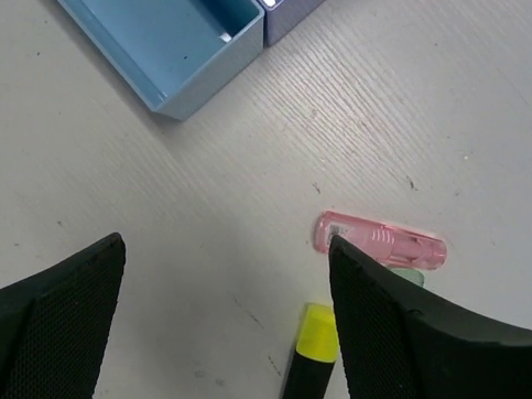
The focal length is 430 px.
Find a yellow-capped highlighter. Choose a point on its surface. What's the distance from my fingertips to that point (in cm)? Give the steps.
Where the fingertips would meet: at (225, 245), depth ≈ 14.9 cm
Yellow-capped highlighter: at (315, 355), depth ≈ 28.1 cm
Ahead = object depth - fingertip depth = 28.1 - 14.9 = 13.2 cm
Right of the fingertips ≈ 5.3 cm
Down from the fingertips ≈ 8.7 cm
Straight-line distance = √(ahead² + right² + down²) = √(13.2² + 5.3² + 8.7²) = 16.7 cm
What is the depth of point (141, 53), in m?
0.281
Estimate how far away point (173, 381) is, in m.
0.302
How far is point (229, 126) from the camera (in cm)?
28.6
